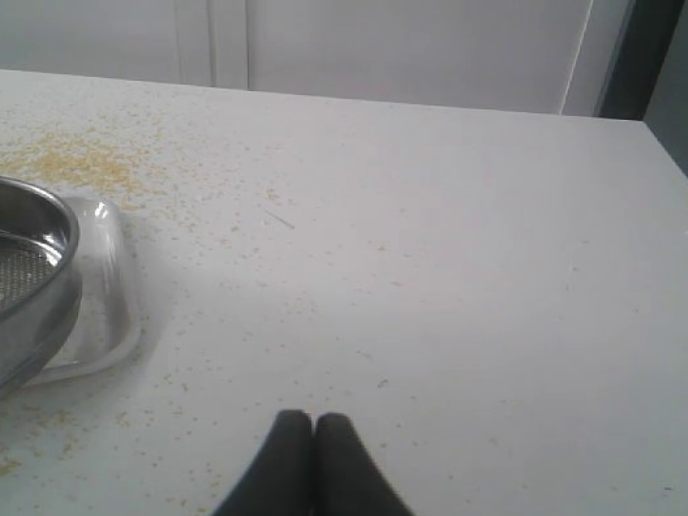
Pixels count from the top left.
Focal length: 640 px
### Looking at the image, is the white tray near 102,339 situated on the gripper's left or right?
Left

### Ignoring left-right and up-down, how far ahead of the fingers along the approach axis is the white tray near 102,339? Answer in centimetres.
~24.0 centimetres

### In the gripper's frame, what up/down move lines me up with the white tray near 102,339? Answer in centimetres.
Down: 8.9 centimetres

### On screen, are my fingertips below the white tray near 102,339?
Yes

